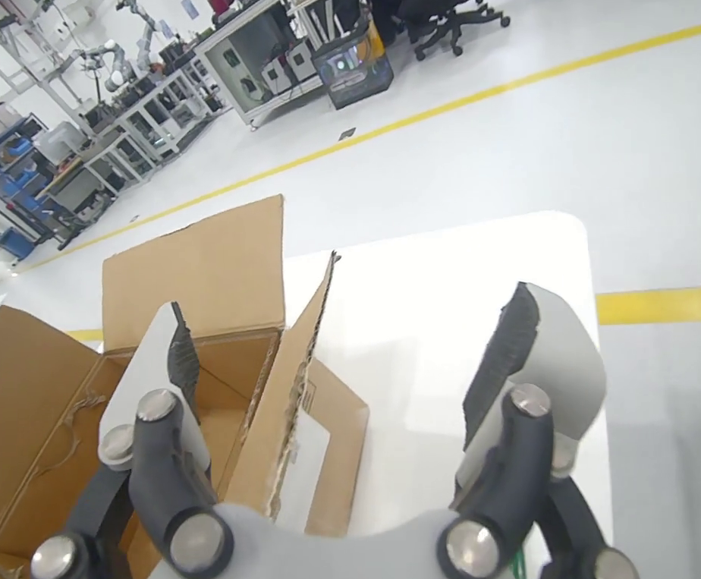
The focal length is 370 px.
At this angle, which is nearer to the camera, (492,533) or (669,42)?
(492,533)

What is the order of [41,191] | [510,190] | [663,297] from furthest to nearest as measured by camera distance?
[41,191] > [510,190] > [663,297]

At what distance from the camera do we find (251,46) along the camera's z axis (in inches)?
127.55

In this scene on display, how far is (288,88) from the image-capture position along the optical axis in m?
3.251

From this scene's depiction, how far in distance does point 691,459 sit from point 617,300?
0.413 meters

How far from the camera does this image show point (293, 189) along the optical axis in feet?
7.655

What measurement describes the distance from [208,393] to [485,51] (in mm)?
2631

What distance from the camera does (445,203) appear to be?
152.9cm

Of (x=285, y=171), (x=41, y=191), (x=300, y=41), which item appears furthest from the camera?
(x=41, y=191)

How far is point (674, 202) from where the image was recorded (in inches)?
40.70

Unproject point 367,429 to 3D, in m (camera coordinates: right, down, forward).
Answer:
(0.016, 0.149, 0.383)

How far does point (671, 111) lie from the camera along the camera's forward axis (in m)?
1.243

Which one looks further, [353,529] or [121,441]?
[353,529]

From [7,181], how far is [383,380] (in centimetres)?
630.0

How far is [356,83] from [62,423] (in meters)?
2.862

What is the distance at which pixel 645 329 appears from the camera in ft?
2.845

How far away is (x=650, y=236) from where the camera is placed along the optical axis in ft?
3.314

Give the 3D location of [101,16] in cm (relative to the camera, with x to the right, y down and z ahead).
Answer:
(-369.7, -404.8, 508.8)

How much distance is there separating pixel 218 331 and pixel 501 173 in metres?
1.456

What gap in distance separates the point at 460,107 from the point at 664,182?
1158 millimetres

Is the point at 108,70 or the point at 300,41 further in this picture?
the point at 108,70

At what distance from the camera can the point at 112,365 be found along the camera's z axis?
44.2 centimetres

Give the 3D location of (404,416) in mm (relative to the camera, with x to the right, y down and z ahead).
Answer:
(53, 131, 371)
